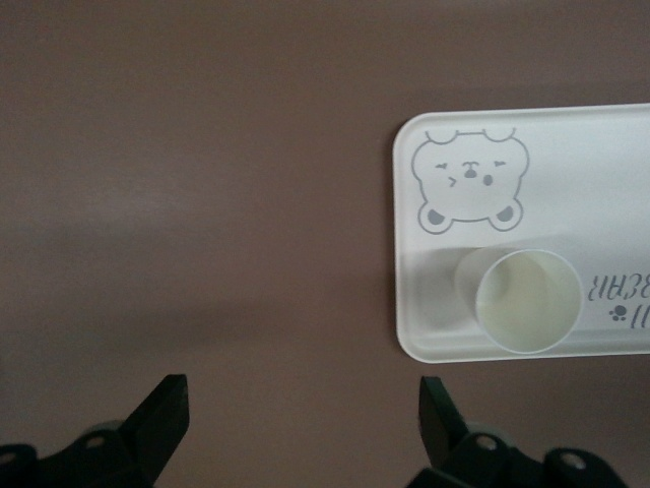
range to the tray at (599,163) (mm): 344
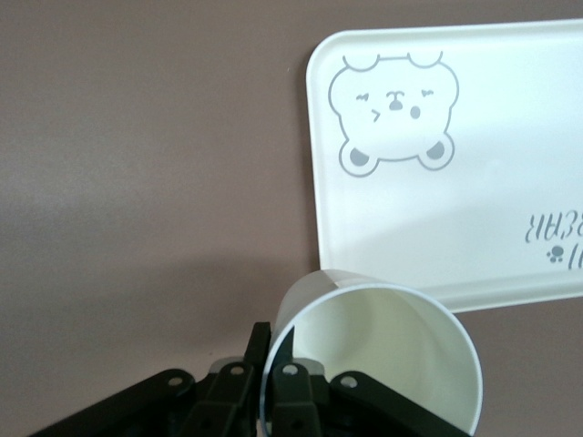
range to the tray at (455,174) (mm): 282
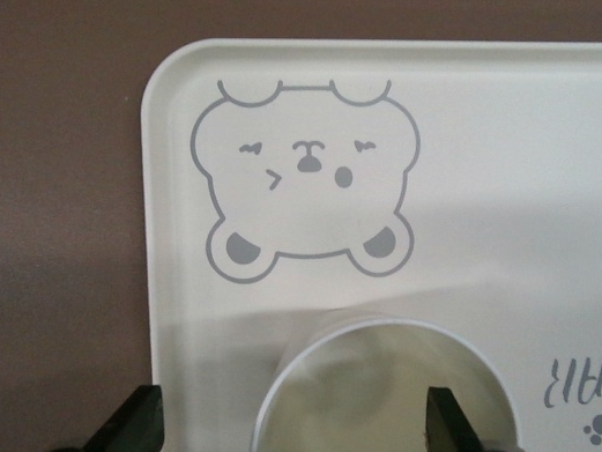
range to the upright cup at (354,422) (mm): 197
